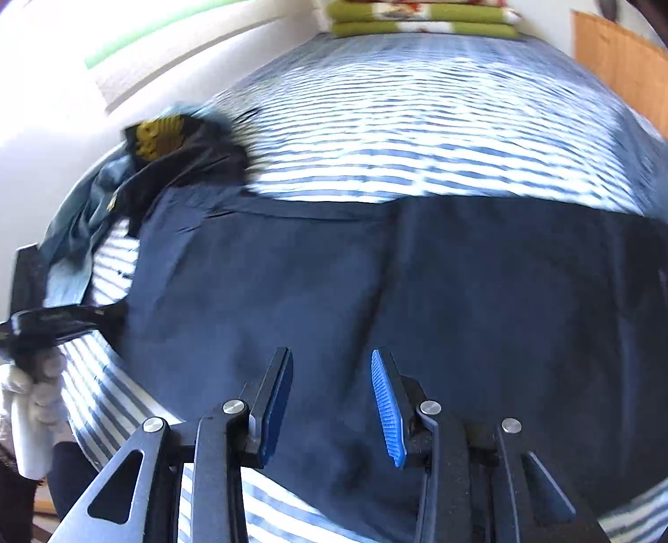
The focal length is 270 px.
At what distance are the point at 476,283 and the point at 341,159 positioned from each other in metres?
0.20

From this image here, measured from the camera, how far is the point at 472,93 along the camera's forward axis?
0.35 meters

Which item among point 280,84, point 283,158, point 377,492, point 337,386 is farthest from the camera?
point 280,84

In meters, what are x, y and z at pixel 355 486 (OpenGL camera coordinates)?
(0.013, -0.124, -0.124)

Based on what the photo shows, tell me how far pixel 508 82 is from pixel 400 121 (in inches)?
12.79

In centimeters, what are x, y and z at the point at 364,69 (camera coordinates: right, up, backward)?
(7.3, 47.0, -51.4)

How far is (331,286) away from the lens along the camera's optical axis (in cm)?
20.5

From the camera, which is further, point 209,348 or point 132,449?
point 209,348

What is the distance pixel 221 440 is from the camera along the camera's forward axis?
5.7 centimetres

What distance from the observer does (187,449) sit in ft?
0.19

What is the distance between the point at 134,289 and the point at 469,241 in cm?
34.8

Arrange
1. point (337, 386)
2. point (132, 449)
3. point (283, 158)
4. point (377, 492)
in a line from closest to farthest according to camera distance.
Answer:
1. point (132, 449)
2. point (377, 492)
3. point (337, 386)
4. point (283, 158)

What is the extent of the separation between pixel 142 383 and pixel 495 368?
11.50 inches

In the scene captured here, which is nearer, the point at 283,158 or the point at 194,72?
the point at 283,158

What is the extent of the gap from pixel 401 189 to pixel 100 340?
0.40m

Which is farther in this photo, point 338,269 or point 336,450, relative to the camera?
point 338,269

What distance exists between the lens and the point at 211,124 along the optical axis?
345 mm

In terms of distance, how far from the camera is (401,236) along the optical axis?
21.2 centimetres

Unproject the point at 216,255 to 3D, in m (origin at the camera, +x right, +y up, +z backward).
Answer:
(-0.110, 0.016, -0.244)

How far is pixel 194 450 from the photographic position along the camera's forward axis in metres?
0.06

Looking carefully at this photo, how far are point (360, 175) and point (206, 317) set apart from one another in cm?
19.9

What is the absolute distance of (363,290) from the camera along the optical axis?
19.9 centimetres

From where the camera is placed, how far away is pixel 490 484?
4.9cm
